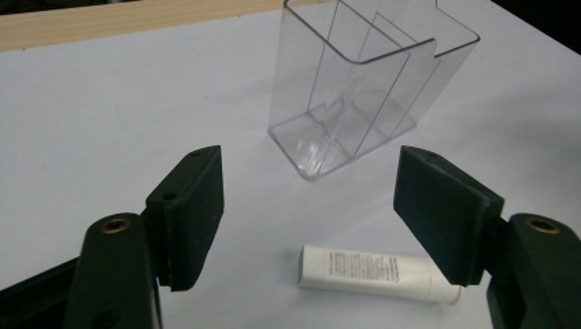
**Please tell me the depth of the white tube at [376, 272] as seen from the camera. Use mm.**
The white tube at [376, 272] sits about 166 millimetres away.

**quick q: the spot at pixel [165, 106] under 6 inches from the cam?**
no

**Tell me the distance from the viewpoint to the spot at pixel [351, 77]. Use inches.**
Roughly 6.4 inches from the viewpoint.

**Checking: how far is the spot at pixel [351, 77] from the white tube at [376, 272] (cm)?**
Around 10.9 centimetres, point to point.

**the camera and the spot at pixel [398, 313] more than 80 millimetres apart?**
yes

